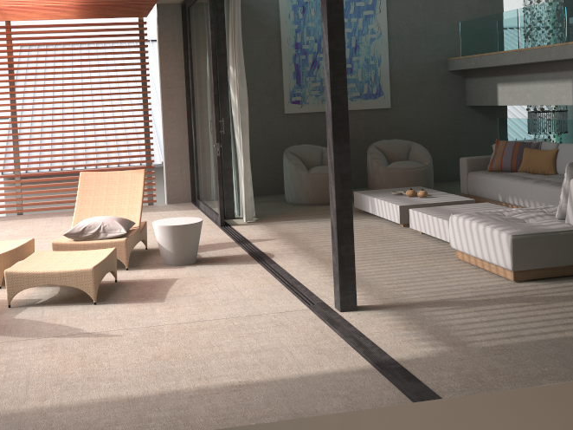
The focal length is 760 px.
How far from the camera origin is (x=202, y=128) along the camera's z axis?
393 inches

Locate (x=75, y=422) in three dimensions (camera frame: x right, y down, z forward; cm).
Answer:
(-101, 99, 375)

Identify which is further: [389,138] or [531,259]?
[389,138]

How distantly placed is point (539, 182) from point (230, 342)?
508 cm

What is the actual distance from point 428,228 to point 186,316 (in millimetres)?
3186

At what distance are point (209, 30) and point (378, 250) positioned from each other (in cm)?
332

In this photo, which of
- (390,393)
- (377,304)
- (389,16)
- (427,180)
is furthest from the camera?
(389,16)

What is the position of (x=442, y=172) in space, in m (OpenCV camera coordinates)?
(2.50, -0.68, 12.44)

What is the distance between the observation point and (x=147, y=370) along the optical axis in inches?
174

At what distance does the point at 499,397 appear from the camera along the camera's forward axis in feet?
4.97

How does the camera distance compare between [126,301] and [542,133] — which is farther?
[542,133]

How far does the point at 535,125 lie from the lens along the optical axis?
11.5m

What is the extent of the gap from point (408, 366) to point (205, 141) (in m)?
6.05

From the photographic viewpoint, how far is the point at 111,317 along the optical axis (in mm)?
5501

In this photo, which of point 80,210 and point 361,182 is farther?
point 361,182

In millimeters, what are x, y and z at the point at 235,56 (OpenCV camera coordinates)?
(-608, -1904, 9088)

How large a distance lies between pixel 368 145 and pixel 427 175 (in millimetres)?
1592

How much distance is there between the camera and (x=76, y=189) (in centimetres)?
1105

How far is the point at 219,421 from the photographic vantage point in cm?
371

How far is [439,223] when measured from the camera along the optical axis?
751 cm

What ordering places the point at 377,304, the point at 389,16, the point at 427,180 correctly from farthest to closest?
the point at 389,16, the point at 427,180, the point at 377,304

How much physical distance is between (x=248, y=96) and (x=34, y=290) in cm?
584

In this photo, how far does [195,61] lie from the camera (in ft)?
33.5
